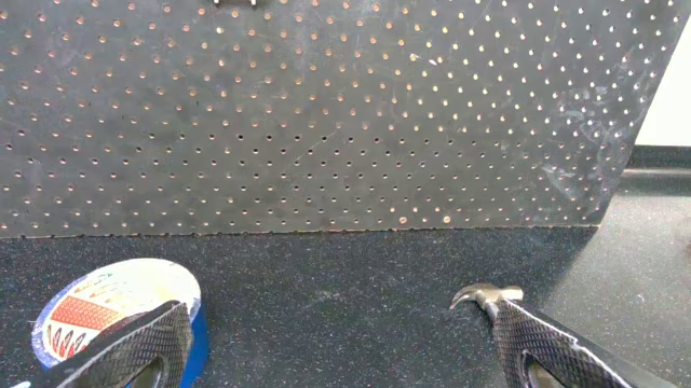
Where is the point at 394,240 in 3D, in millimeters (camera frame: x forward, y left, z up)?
(375, -54, -46)

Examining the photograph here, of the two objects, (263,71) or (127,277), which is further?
(263,71)

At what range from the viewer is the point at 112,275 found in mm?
246

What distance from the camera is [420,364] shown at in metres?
0.253

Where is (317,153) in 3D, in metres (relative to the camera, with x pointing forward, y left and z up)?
(0.339, 0.024, 0.042)

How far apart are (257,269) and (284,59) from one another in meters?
0.188

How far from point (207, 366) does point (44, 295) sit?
0.515ft

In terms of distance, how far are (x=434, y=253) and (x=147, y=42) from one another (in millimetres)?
320

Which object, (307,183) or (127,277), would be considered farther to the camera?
(307,183)

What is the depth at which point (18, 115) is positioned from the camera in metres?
0.294

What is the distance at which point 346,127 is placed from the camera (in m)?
0.331

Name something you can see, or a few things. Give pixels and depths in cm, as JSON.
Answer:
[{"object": "tape roll", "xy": [108, 307], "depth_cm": 25.3}]

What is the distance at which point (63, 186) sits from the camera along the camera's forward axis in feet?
1.060

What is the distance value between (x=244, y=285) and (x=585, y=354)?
278 millimetres

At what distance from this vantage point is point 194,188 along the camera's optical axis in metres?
0.340

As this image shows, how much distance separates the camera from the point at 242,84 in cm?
30.4

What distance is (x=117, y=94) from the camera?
295 mm

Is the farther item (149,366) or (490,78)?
(490,78)
